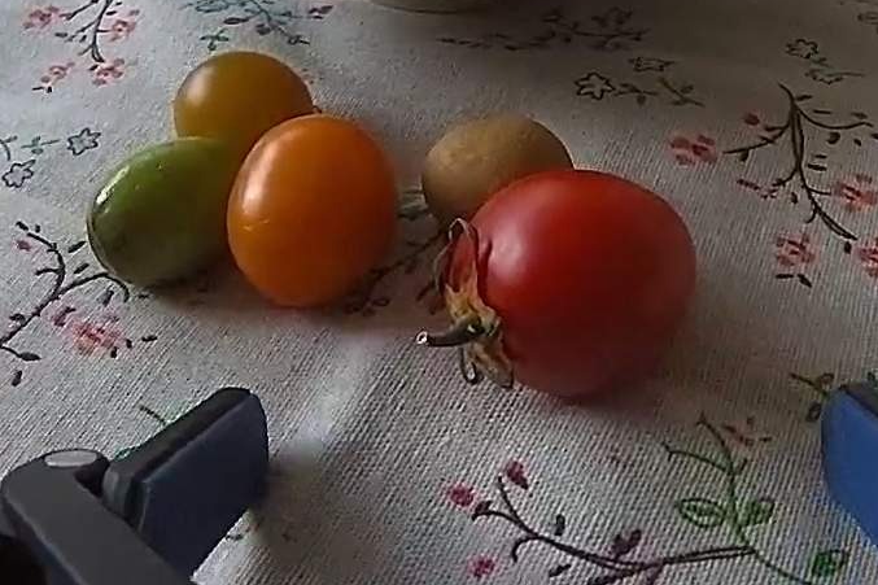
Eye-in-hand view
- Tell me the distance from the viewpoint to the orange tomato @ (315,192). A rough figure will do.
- 17 cm
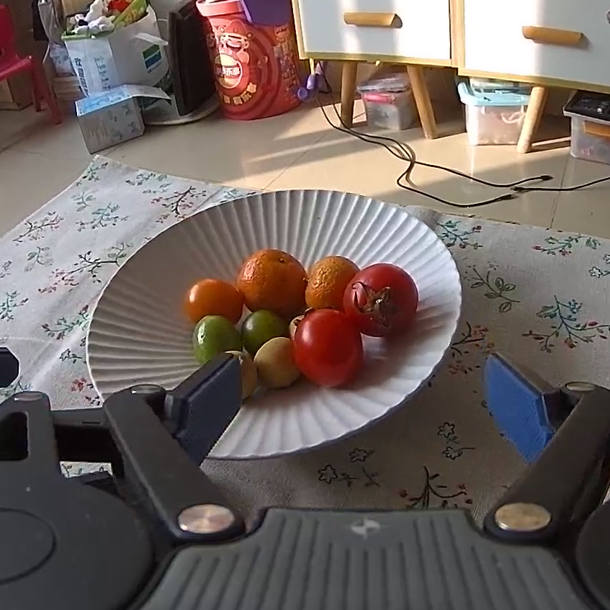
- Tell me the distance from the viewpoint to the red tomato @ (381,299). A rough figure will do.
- 25 cm
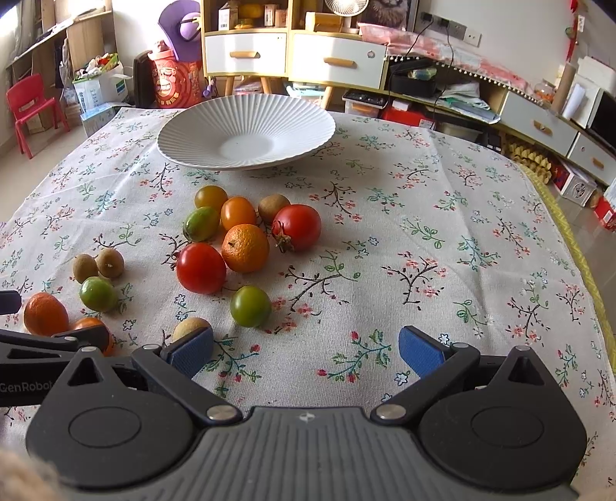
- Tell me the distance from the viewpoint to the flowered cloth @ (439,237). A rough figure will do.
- 25 cm
